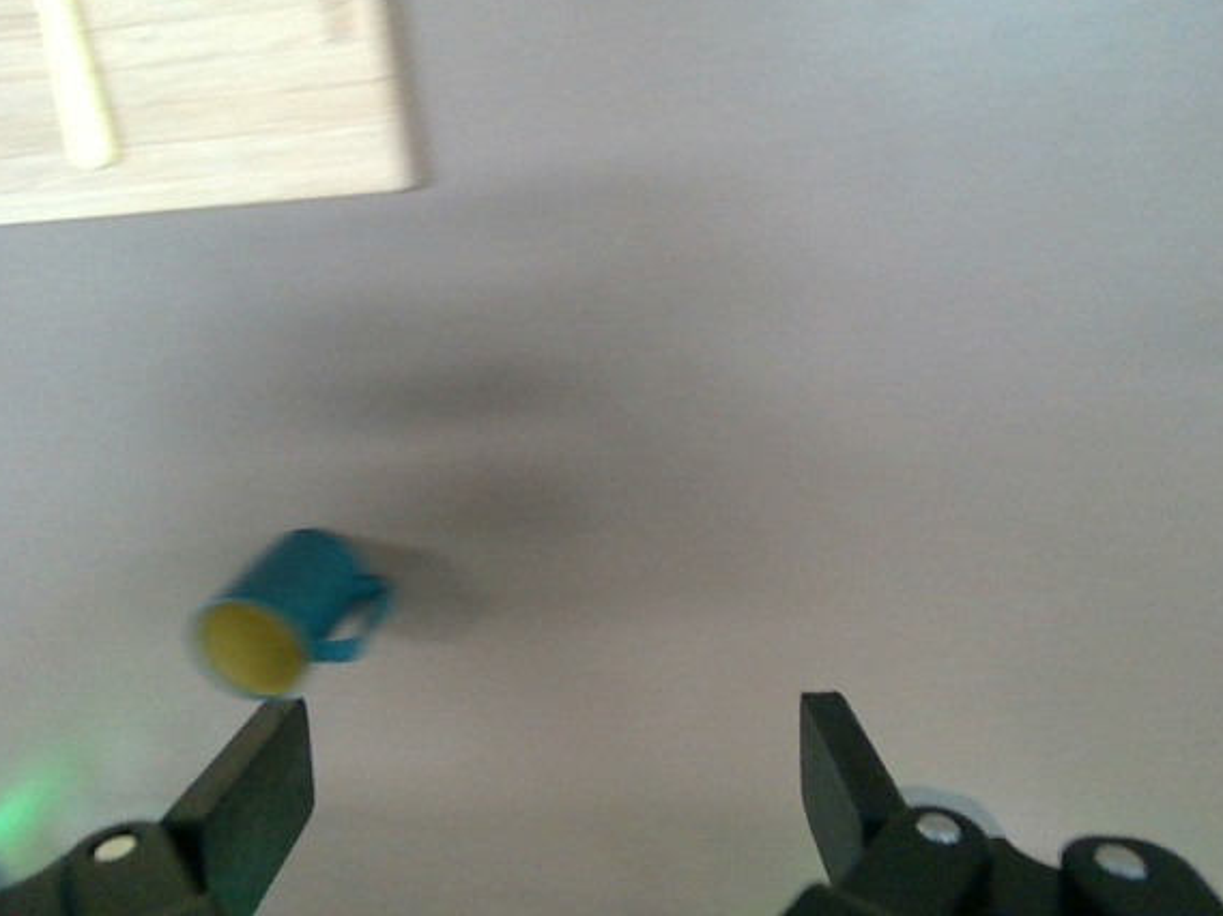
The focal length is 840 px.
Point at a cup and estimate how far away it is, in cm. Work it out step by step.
Location: (269, 626)
Endpoints: (246, 571), (325, 661)
Size in pixels = √((325 - 246)² + (661 - 571)²) = 120 px
Real size ≈ 8.2 cm
Distance = focal length × real size / size in pixels = 840 × 8.2 / 120 = 57.4 cm
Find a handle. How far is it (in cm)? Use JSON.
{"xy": [82, 110], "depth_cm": 51.7}
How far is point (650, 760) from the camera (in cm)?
64.7
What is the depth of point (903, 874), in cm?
9.6
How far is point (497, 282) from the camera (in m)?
0.529
